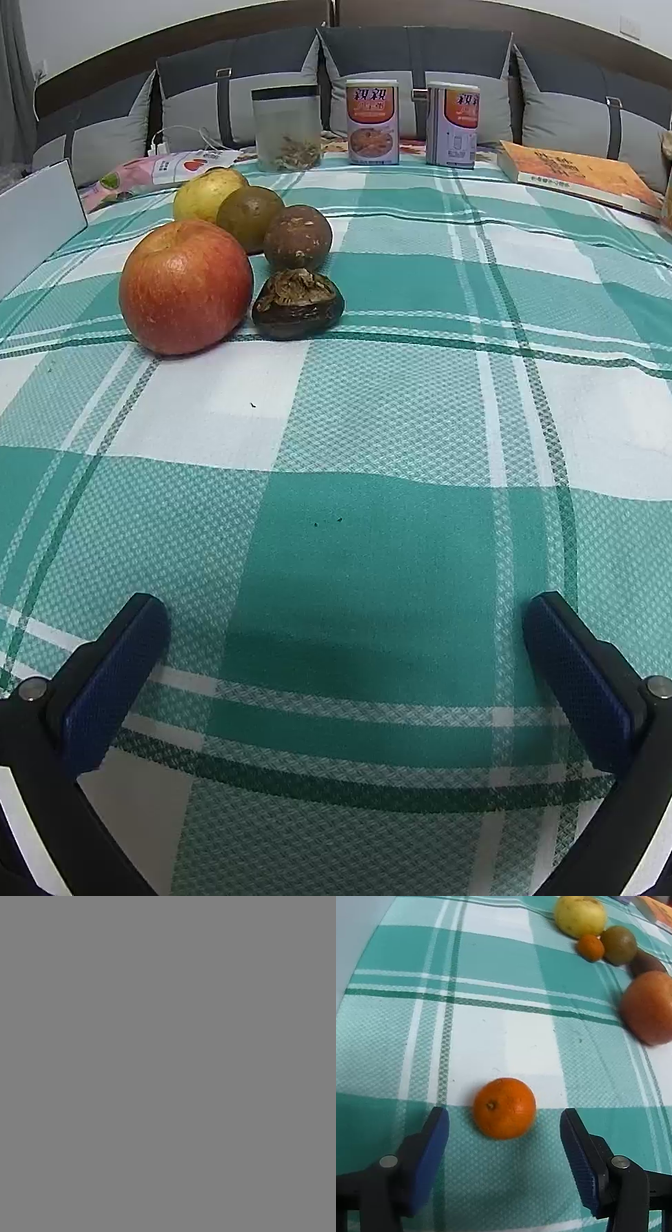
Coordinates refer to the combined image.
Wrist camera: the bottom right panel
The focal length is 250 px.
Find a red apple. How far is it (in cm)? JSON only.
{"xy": [655, 1007], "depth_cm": 18.0}
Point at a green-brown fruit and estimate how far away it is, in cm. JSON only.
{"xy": [619, 944], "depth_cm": 24.8}
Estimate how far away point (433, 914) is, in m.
0.239
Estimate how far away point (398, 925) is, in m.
0.216
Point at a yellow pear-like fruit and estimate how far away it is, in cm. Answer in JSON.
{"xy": [580, 914], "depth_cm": 24.6}
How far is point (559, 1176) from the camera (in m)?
0.128
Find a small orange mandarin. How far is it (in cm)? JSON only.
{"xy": [504, 1108], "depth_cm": 12.1}
